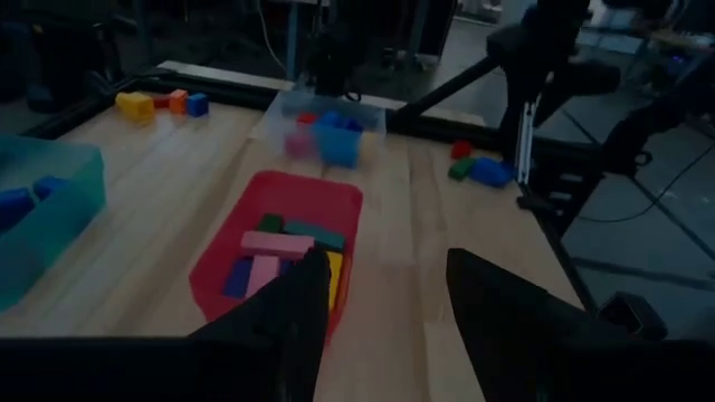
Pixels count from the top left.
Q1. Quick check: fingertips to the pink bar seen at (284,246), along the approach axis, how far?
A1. 239 millimetres.

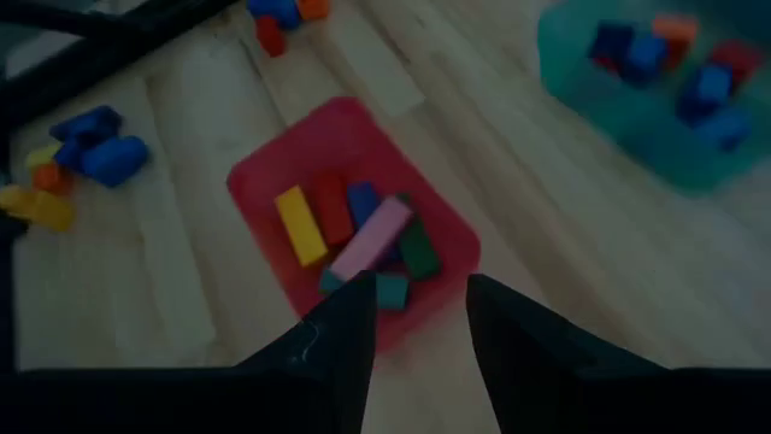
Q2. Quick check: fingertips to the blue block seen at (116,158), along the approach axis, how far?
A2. 311 millimetres.

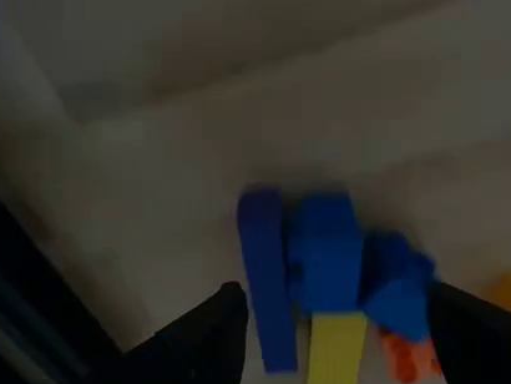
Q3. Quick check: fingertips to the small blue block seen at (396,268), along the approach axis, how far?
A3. 36 millimetres.

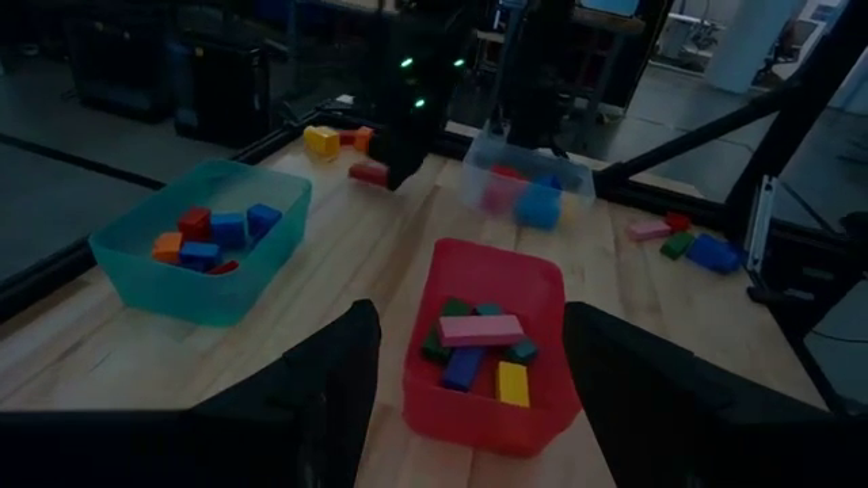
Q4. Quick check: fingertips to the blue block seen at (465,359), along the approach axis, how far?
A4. 228 millimetres.

